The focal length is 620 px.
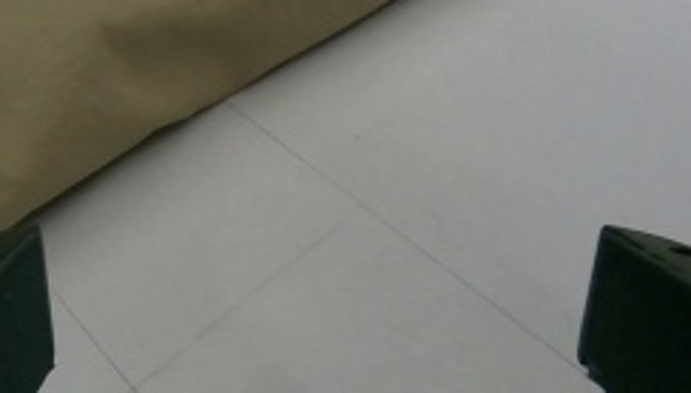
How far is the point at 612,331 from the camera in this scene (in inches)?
3.61

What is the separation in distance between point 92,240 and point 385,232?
0.094m

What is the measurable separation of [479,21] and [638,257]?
0.209 m

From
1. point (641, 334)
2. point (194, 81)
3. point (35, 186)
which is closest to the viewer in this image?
point (641, 334)

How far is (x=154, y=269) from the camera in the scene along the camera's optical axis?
18.6 centimetres

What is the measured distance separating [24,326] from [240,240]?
0.115 meters

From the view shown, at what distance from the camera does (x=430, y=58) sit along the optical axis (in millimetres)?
260

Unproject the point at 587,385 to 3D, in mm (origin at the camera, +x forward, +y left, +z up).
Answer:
(175, -64, -51)

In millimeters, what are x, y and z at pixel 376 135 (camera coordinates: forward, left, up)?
(230, -11, 22)

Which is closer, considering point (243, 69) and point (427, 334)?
point (427, 334)

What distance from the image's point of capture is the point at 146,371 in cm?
16.5

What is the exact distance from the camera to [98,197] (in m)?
0.200

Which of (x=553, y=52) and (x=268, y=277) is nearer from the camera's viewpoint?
(x=268, y=277)

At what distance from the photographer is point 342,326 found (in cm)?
17.9

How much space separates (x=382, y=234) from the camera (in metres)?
0.201

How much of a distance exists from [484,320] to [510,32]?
5.50 inches

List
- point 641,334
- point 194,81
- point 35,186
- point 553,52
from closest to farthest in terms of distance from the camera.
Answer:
point 641,334 < point 35,186 < point 194,81 < point 553,52

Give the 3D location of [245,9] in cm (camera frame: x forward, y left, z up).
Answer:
(20.7, 3.4, 6.2)

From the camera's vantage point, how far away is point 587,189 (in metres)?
0.221

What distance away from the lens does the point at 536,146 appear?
0.762 ft

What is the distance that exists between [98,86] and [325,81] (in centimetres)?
9.5

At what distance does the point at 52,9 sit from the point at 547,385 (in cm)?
18.1

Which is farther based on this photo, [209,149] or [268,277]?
[209,149]
